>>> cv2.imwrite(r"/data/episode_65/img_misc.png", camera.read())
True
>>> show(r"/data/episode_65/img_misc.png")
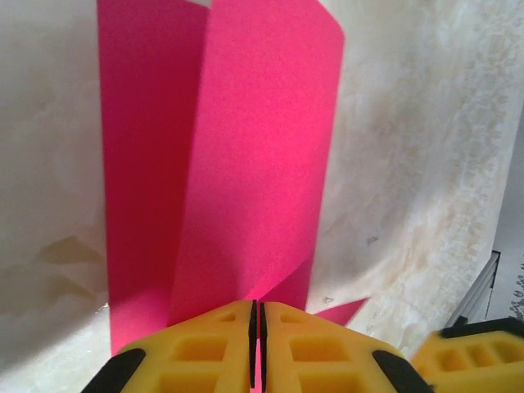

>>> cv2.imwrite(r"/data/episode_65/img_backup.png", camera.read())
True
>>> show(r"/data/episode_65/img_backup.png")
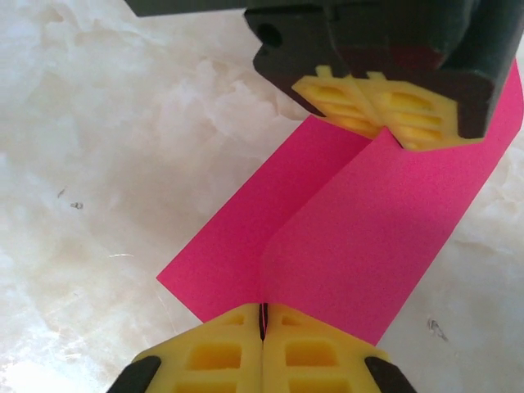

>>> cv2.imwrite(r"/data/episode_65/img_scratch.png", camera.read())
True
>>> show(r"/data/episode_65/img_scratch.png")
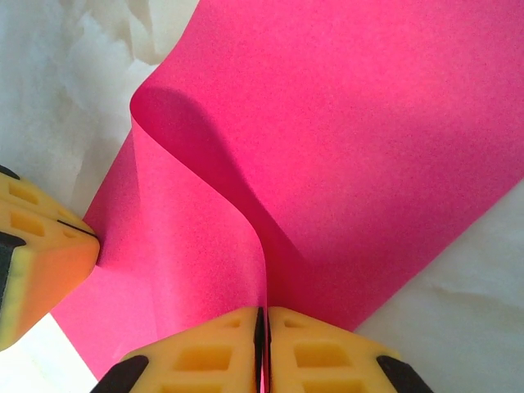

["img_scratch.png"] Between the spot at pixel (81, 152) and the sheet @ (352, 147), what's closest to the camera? The sheet @ (352, 147).
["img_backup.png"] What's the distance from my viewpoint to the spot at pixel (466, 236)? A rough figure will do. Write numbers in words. Sixteen centimetres.
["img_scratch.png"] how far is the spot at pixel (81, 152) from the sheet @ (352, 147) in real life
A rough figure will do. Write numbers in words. Ten centimetres.
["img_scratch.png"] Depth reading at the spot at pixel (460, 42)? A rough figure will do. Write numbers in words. Seven centimetres.
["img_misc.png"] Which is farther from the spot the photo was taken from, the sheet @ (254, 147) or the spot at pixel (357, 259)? The spot at pixel (357, 259).
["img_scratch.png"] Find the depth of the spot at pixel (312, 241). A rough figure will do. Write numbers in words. Nine centimetres.
